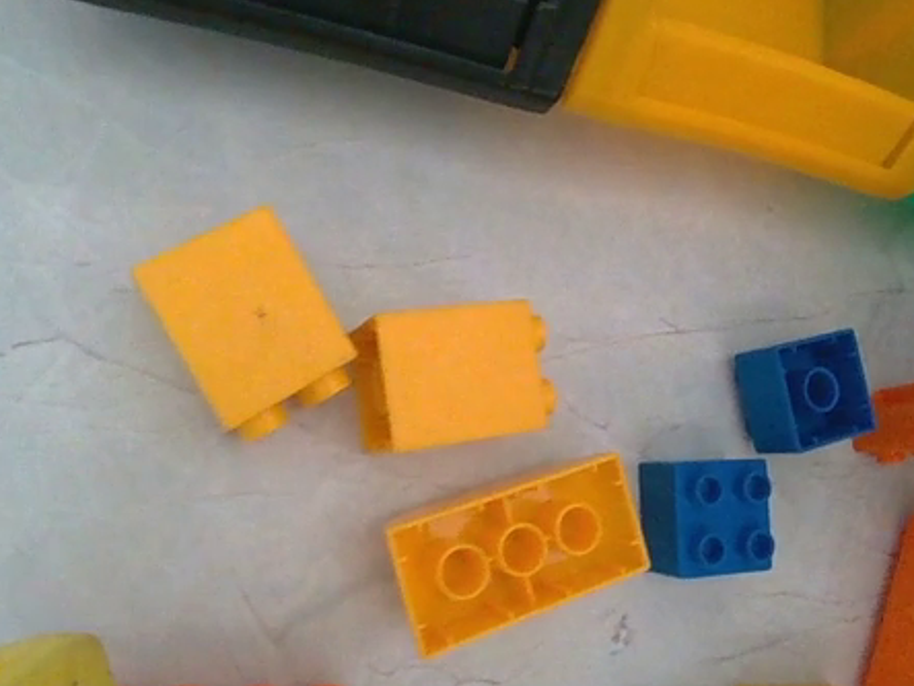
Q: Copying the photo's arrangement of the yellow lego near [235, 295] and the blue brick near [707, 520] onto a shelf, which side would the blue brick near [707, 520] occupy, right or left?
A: right
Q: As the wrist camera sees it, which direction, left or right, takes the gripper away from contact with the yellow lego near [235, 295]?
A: right
